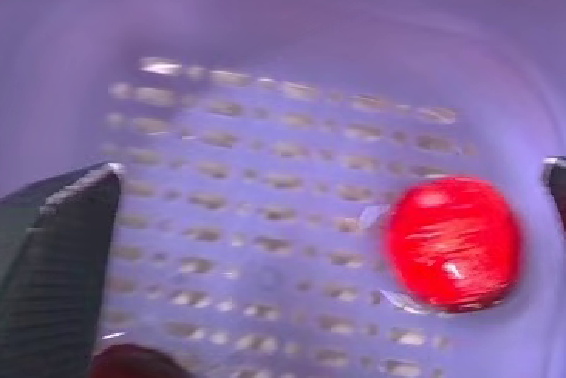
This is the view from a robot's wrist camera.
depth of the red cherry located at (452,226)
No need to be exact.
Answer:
Roughly 14 centimeters.
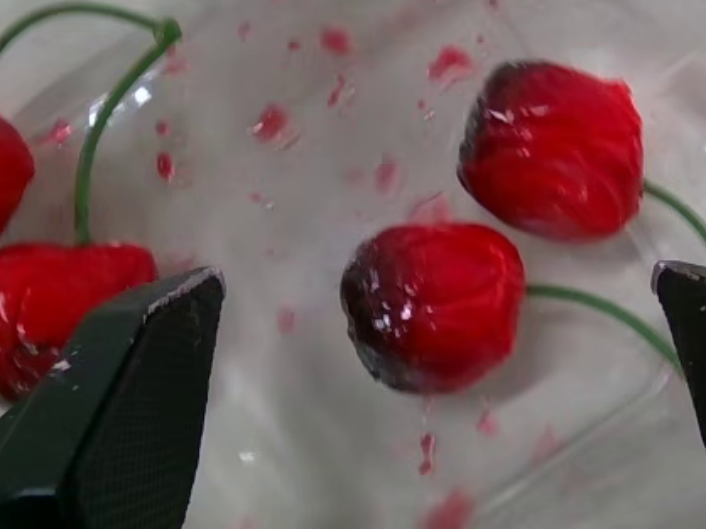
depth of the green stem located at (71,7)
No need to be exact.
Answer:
Roughly 13 centimeters.
